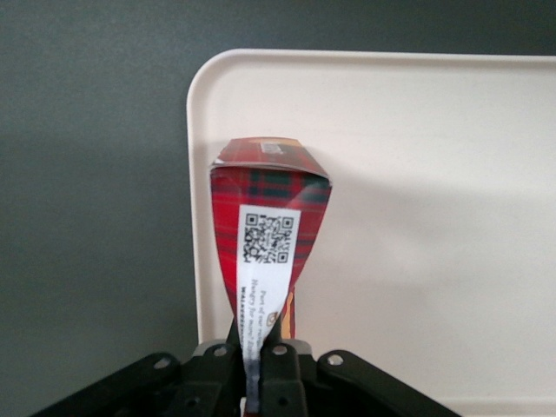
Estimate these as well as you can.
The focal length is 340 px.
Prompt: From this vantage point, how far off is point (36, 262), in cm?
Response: 23.7 cm

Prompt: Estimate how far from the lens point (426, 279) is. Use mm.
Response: 247 mm

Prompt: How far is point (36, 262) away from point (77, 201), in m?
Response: 0.057 m

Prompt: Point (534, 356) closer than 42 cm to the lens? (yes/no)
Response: yes

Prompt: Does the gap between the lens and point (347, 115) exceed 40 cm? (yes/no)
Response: no

